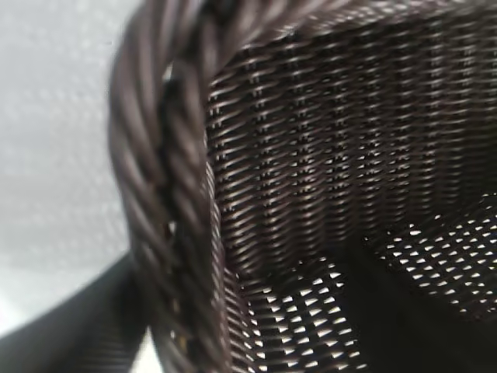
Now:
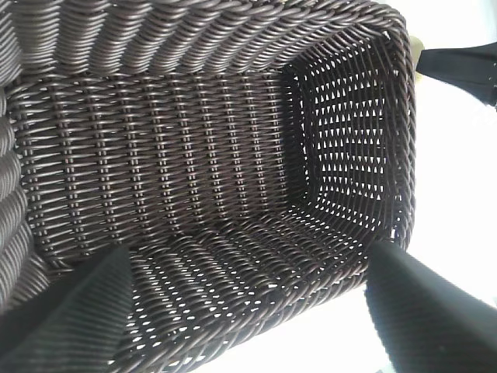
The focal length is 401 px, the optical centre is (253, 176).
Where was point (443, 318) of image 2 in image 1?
on the gripper
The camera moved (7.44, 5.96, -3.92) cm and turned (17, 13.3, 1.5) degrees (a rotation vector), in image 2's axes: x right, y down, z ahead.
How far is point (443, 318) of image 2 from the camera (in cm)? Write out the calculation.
Match in image 1: it moves with the camera, so can't triangulate
Depth by eye ≈ 7.9 cm
